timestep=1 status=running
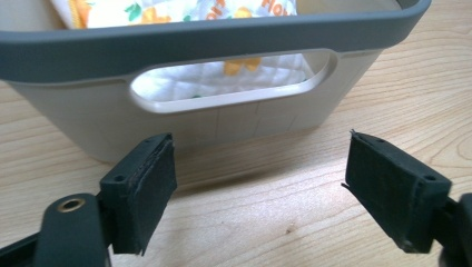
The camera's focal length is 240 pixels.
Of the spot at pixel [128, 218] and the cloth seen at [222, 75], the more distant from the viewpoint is the cloth seen at [222, 75].
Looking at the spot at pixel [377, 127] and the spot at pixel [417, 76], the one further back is the spot at pixel [417, 76].
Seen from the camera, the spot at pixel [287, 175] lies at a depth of fifteen centimetres.
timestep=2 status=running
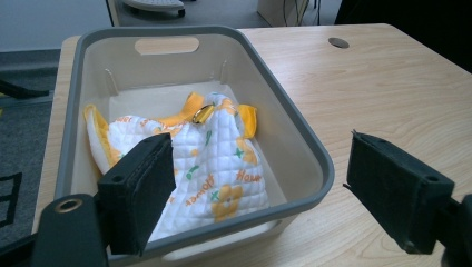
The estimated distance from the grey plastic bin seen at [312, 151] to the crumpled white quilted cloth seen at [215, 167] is nine centimetres.
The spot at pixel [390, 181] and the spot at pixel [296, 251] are nineteen centimetres apart.
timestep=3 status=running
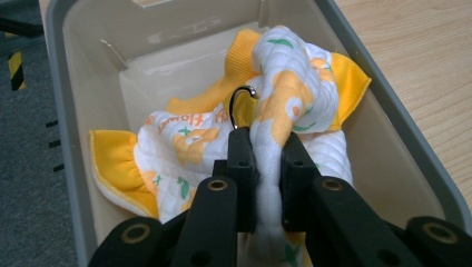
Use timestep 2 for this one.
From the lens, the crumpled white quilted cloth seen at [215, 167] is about nineteen centimetres away.
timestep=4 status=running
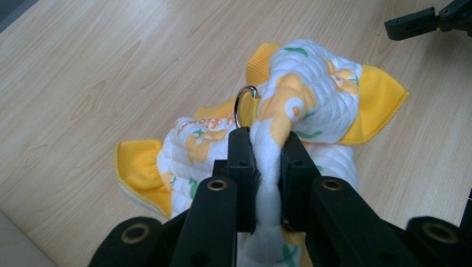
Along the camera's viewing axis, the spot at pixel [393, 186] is twenty-four centimetres out.
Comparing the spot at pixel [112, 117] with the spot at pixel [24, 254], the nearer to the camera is the spot at pixel [24, 254].
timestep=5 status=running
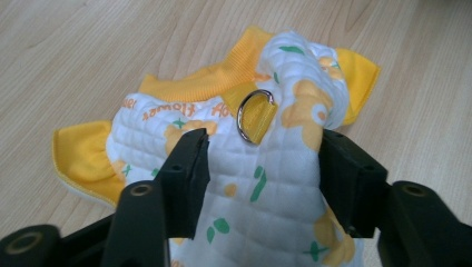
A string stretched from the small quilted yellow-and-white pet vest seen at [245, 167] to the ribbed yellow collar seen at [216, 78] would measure nine centimetres.
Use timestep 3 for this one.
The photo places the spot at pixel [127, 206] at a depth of fifteen centimetres.
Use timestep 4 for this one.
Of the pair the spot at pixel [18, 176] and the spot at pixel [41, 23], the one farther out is the spot at pixel [41, 23].
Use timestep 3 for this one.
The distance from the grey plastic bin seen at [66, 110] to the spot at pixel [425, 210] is twenty-two centimetres.
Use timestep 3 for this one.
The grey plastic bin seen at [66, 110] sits fifteen centimetres from the camera.
